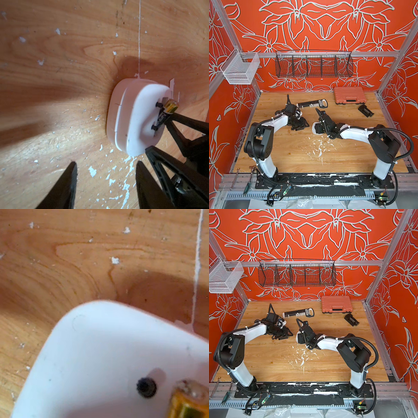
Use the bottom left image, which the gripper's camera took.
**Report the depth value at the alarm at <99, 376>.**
about 4.3 in

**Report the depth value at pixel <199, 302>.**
about 5.8 in

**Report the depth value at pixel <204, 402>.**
about 3.5 in

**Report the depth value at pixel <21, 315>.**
about 7.0 in

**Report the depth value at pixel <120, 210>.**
about 6.8 in

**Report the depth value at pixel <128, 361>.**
about 4.2 in

